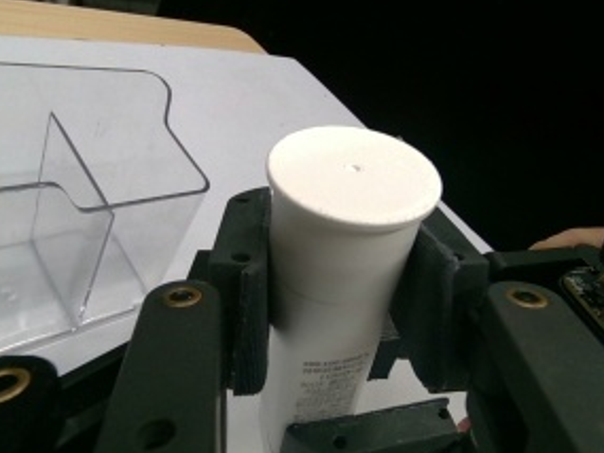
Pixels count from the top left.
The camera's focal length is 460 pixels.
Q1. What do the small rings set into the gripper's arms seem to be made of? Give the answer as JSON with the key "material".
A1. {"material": "metal"}

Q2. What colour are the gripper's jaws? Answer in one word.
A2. Black

Q3. Identify the one closer to the camera: the spot at pixel [484, 208] or the spot at pixel [492, 451]. Reply in plain English.
A3. That's the spot at pixel [492, 451].

Q4. i need the depth for the white tube located at [344, 278]
Reply in plain English.
A4. Roughly 8.5 centimeters from the viewpoint.

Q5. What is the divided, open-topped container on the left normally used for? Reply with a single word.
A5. Storage

